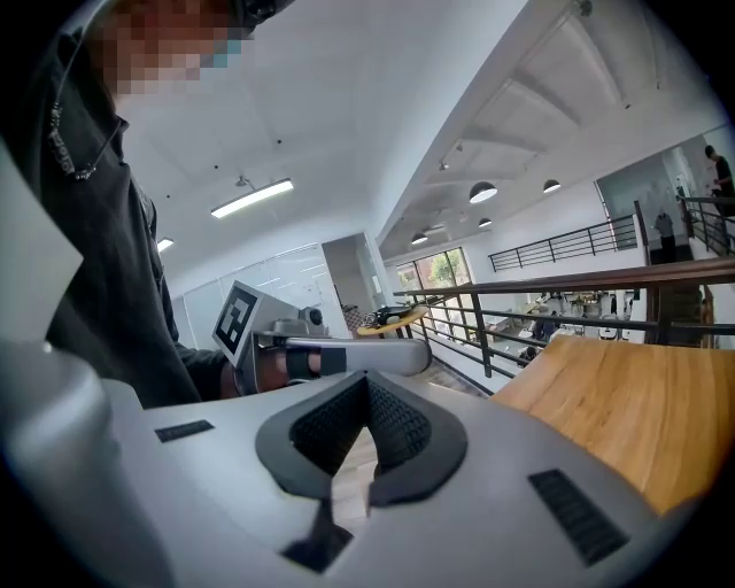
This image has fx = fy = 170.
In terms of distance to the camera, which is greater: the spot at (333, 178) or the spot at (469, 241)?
spot at (469, 241)
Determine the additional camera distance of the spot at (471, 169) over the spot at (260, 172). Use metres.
1.23
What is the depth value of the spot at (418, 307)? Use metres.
2.21
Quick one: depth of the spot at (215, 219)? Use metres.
2.69
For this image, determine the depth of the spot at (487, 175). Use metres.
3.77
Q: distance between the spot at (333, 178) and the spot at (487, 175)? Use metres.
4.21
